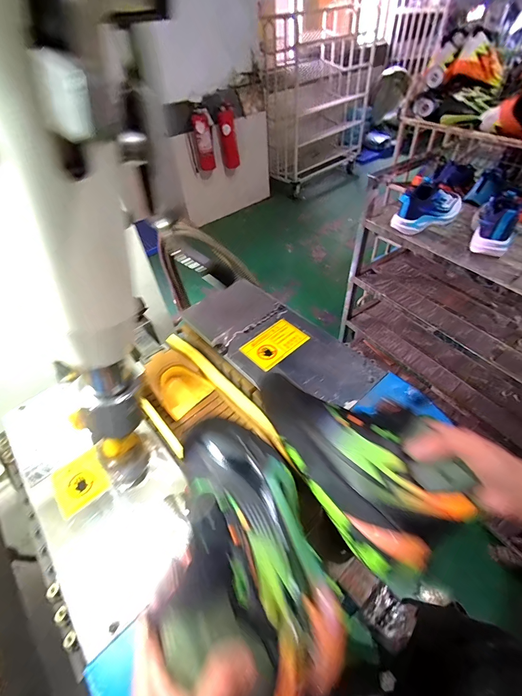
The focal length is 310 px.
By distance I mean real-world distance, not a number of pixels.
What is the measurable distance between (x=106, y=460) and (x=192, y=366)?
0.327m

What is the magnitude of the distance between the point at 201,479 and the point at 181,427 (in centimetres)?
33.2

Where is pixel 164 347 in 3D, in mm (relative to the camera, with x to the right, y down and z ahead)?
(-212, -1, 687)

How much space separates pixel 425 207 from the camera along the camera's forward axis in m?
0.835

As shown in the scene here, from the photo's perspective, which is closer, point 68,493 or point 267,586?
point 267,586

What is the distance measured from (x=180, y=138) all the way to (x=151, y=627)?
108.31 inches

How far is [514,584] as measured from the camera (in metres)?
1.058

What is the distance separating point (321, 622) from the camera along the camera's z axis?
262 mm

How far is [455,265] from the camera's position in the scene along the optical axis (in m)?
0.794

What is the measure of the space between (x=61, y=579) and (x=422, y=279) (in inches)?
45.81

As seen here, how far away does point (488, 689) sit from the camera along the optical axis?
32.9 cm

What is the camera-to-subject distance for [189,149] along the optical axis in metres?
2.374

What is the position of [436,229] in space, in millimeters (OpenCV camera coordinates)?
(482, -326, 864)

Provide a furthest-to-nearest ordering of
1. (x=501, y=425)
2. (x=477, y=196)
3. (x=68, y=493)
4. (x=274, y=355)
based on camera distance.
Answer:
(x=477, y=196) → (x=501, y=425) → (x=274, y=355) → (x=68, y=493)

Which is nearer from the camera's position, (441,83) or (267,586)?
(267,586)

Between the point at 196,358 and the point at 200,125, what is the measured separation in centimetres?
236.3

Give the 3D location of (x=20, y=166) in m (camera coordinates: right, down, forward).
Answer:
(-0.118, -0.089, 0.154)

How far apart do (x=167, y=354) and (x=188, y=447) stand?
35.1cm

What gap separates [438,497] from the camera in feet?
0.962

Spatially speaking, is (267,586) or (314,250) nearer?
(267,586)

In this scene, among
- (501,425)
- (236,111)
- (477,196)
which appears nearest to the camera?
(501,425)

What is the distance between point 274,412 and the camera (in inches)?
14.44

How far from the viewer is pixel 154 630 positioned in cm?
22.5
